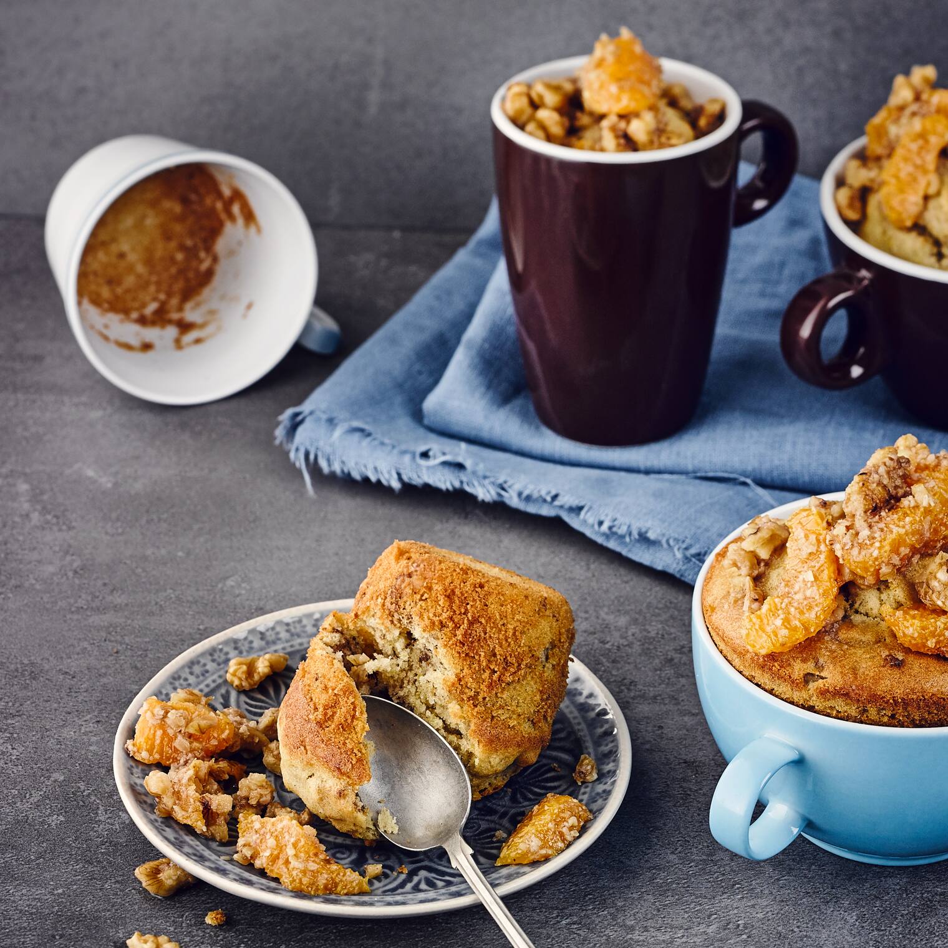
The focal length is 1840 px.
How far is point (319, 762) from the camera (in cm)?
50.5
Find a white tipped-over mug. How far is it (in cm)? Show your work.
Pixel: (236, 288)
Opposite edges: (68, 171), (330, 348)
Span in pixels = sqrt((330 - 68)^2 + (348 - 171)^2) = 316 px
Actual span: about 12.4 cm
Depth = focal length * actual span / span in pixels = 1840 * 12.4 / 316 = 72.2 cm
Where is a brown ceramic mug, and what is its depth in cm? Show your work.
Pixel: (627, 261)
Opposite edges: (574, 437), (685, 65)
Span in pixels = sqrt((685 - 574)^2 + (437 - 65)^2) = 388 px
Actual span: about 13.5 cm
Depth = focal length * actual span / span in pixels = 1840 * 13.5 / 388 = 64.0 cm
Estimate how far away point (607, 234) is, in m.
0.620
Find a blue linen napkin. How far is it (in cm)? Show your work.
Pixel: (609, 495)
Opposite edges: (282, 419), (945, 438)
Span in pixels = sqrt((945 - 282)^2 + (438 - 419)^2) = 663 px
Actual span: about 24.4 cm
Depth = focal length * actual span / span in pixels = 1840 * 24.4 / 663 = 67.7 cm
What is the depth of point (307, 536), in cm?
64.2
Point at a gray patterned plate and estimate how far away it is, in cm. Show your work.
Pixel: (424, 869)
Opposite edges: (113, 754), (617, 807)
Span in pixels = sqrt((617 - 113)^2 + (807 - 754)^2) = 507 px
Actual span: about 14.1 cm
Depth = focal length * actual span / span in pixels = 1840 * 14.1 / 507 = 51.2 cm
